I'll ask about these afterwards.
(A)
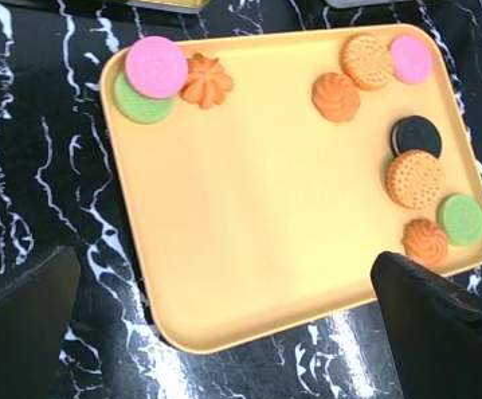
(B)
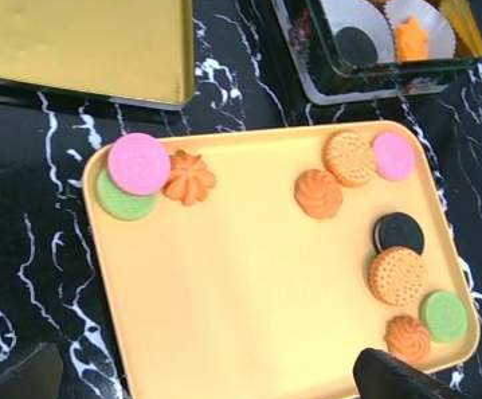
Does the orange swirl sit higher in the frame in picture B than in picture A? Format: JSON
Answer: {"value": "no"}
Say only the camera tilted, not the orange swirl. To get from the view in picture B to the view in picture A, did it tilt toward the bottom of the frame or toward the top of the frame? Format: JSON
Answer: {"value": "toward the bottom of the frame"}
